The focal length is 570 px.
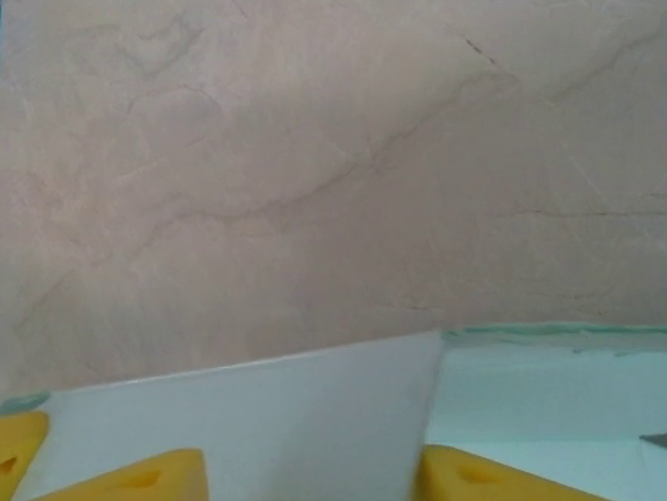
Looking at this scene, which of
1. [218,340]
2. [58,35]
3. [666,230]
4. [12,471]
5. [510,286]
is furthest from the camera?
[58,35]

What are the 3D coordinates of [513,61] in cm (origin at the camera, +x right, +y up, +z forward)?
(7.3, 7.7, 23.6)

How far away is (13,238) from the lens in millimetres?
526

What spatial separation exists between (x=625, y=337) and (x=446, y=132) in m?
0.11

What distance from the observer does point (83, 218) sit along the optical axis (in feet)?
1.46

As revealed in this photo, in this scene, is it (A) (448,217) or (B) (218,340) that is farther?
(B) (218,340)

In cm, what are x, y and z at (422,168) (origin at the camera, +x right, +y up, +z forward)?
(4.0, 3.7, 26.1)

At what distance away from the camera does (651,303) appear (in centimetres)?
20.5

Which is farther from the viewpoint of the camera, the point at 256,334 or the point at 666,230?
the point at 256,334

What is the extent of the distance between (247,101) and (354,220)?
0.344 ft

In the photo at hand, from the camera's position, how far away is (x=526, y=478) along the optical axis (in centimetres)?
7.7

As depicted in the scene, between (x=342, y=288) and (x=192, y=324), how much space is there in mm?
123

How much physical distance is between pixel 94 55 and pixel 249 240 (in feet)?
0.76

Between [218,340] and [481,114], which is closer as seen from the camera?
[481,114]

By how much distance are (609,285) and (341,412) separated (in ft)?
0.50

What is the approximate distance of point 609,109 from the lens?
214 millimetres

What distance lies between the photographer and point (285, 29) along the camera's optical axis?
0.31 m

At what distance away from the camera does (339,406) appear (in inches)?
3.97

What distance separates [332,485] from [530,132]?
0.18m

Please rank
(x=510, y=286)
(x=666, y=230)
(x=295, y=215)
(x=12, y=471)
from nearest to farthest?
(x=12, y=471) → (x=666, y=230) → (x=510, y=286) → (x=295, y=215)

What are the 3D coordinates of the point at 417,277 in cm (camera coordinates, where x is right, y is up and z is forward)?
(3.8, -1.3, 26.2)

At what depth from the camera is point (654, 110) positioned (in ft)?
0.67

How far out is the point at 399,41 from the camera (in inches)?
10.58
